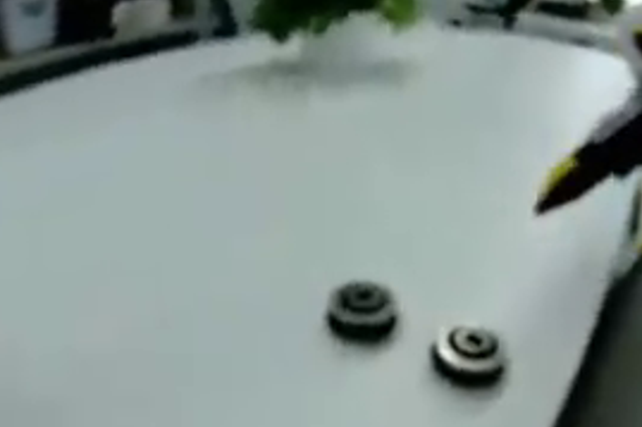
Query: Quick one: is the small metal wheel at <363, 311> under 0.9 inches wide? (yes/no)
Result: No
